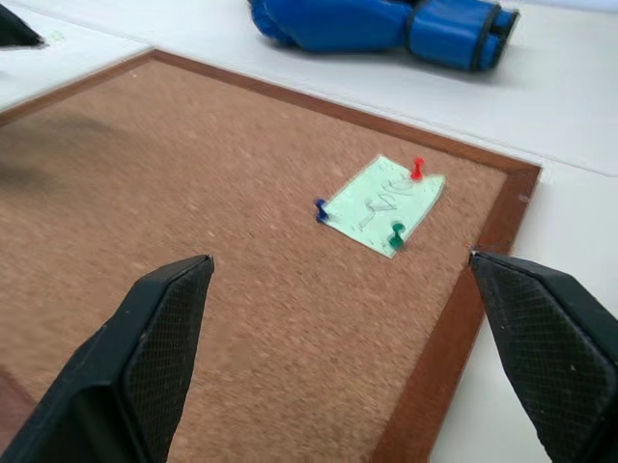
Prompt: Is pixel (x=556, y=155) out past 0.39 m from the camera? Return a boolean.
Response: false

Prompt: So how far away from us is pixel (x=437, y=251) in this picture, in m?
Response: 0.210 m

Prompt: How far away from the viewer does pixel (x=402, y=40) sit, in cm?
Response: 39.7 cm

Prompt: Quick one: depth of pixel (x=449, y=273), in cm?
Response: 20.0 cm

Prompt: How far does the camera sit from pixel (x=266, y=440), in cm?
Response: 14.5 cm

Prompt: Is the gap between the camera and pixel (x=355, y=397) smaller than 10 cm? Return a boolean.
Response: false

